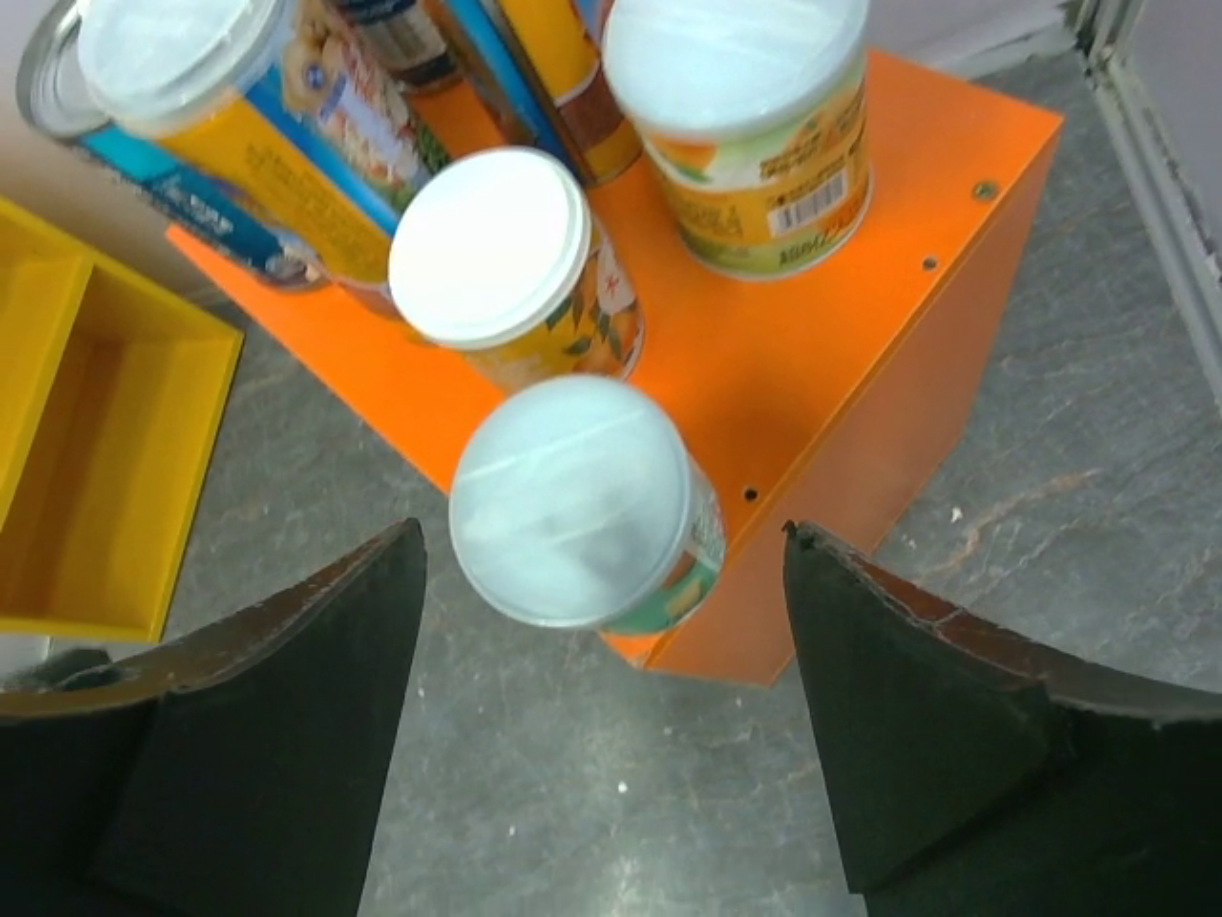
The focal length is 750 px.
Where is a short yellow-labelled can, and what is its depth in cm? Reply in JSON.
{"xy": [506, 276], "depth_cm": 21.7}
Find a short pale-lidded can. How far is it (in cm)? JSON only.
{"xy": [587, 526], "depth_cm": 19.0}
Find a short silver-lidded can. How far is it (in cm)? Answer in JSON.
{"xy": [58, 106], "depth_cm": 25.9}
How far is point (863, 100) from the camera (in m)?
0.22
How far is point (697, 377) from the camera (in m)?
0.27
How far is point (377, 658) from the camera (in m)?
0.12
